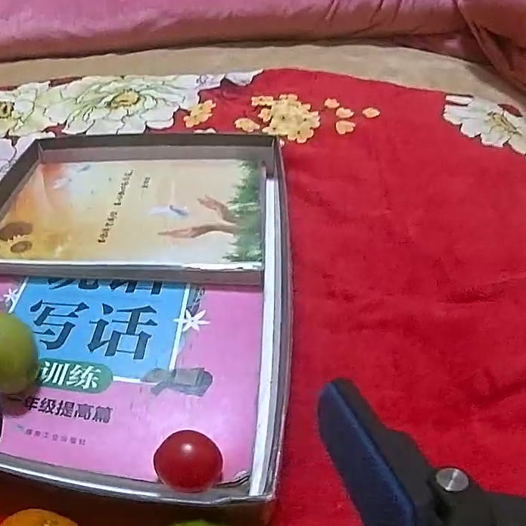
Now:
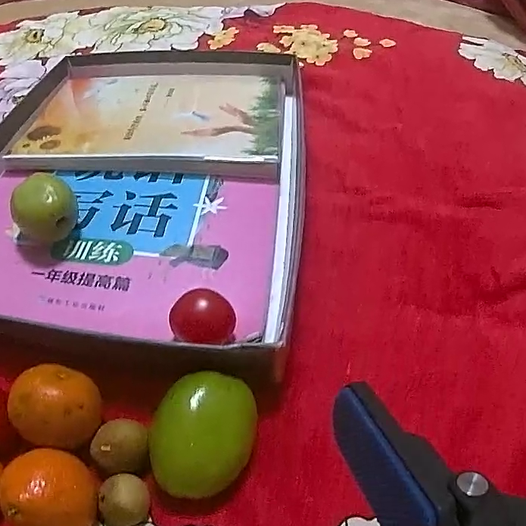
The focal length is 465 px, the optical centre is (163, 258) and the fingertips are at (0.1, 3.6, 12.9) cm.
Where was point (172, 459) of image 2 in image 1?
out of view
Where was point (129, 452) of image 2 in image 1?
out of view
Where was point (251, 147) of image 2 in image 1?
[233, 251]
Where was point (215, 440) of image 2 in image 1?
out of view
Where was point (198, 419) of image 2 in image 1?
out of view
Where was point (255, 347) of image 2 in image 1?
[243, 500]
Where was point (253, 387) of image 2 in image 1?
out of view
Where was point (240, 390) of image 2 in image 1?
out of view
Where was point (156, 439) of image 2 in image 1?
out of view
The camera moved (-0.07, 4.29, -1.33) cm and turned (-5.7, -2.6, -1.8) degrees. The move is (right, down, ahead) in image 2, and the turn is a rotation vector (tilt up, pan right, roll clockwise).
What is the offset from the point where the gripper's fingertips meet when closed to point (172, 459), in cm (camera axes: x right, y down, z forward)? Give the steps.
Match in image 1: out of view, so can't triangulate
Depth ≈ 16.9 cm
Right of the camera ≈ 0.3 cm
Down from the camera ≈ 7.8 cm
From the fingertips = (right, down, depth) - fingertips = (0.3, 7.8, 16.9) - (0.1, 3.6, 12.9) = (0.2, 4.2, 4.0) cm
Between the fingers? no
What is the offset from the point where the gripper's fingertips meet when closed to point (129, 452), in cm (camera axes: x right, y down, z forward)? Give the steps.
Match in image 1: out of view, so can't triangulate
Depth ≈ 18.3 cm
Right of the camera ≈ -1.4 cm
Down from the camera ≈ 8.2 cm
From the fingertips = (right, down, depth) - fingertips = (-1.4, 8.2, 18.3) - (0.1, 3.6, 12.9) = (-1.5, 4.6, 5.4) cm
Between the fingers? no
